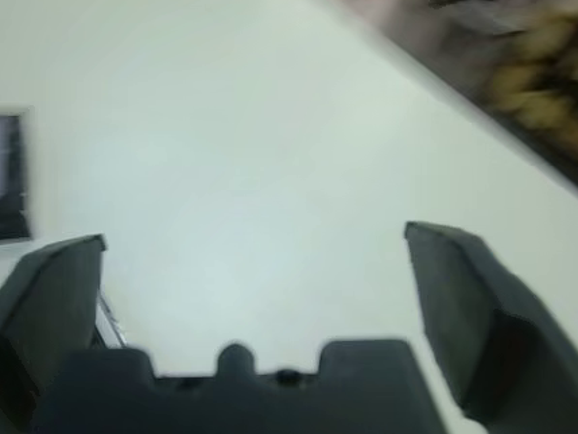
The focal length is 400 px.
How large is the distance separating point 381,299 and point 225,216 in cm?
13.5

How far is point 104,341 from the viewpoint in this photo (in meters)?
0.197

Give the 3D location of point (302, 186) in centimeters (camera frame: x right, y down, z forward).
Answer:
(1.2, -2.7, 36.9)

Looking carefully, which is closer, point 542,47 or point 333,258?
point 333,258

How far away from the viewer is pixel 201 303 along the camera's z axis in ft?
0.828

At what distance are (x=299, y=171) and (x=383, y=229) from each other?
0.093 metres

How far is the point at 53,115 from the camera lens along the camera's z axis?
0.336 metres

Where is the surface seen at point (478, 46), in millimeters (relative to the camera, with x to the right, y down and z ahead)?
(1063, -954, 2466)

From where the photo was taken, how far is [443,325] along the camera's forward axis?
0.096 meters

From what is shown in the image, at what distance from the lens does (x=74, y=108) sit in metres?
0.350

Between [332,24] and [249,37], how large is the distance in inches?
6.85

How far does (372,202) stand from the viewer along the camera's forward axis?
382 millimetres

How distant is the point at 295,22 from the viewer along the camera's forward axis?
0.626 m

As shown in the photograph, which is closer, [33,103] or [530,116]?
[33,103]

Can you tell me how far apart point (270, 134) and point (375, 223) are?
13.9cm

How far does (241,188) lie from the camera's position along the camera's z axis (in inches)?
13.54

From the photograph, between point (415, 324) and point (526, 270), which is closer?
point (415, 324)

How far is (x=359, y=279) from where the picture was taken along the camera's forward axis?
0.310 meters

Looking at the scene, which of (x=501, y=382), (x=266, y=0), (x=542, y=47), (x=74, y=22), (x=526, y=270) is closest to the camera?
(x=501, y=382)

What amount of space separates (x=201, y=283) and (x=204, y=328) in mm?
34

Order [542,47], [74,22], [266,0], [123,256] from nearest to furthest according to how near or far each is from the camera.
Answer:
[123,256]
[74,22]
[266,0]
[542,47]

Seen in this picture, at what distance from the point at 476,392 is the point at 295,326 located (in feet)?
0.611

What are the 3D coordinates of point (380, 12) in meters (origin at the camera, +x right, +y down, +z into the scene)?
(0.654, -1.476, 3.133)
